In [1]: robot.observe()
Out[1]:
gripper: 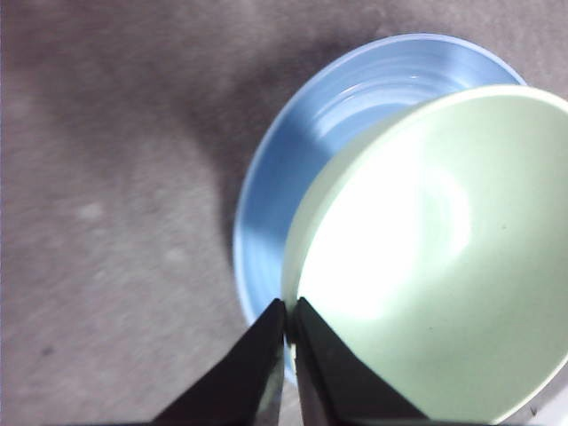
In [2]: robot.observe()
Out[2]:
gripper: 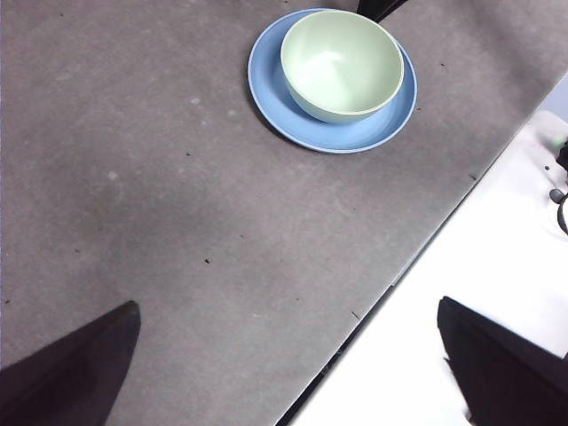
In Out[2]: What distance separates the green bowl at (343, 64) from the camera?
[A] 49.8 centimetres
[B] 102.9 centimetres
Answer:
[A]
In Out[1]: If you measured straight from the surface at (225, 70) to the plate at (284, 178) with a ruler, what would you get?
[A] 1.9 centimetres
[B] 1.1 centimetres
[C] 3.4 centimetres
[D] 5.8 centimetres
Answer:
[D]
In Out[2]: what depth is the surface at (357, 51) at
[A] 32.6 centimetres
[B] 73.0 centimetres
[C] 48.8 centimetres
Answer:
[C]
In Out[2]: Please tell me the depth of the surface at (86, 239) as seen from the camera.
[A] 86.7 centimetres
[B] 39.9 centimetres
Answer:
[B]
